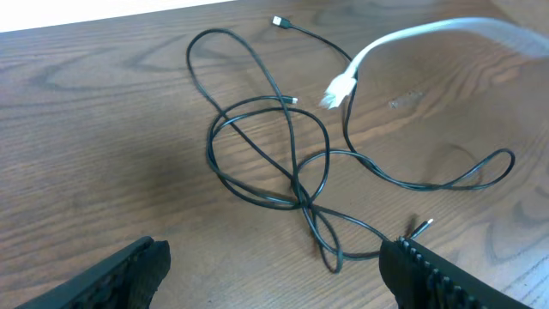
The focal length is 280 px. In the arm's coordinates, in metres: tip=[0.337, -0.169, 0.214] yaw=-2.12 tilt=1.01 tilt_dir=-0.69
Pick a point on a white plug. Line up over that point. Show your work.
White plug: pixel (340, 88)
Where the gripper would land: (227, 297)
Error right in the picture ~ 0.154 m
Error up in the picture ~ 0.306 m
Picture right, in the arm's axes = (cos(yaw), sin(yaw)) = (cos(-2.12), sin(-2.12)) = (-0.522, -0.853)
Picture up, in the arm's axes = (-sin(yaw), cos(yaw)) = (0.853, -0.522)
Move = error right * picture right + error up * picture up = 0.154 * (-0.522, -0.853) + 0.306 * (0.853, -0.522) = (0.181, -0.291) m
New position = tip + move = (0.337, -0.169) + (0.181, -0.291) = (0.518, -0.460) m
Distance to move = sqrt(0.181**2 + (-0.291)**2) = 0.343 m
Already lined up (within 0.02 m)? 0.343 >= 0.02, so no
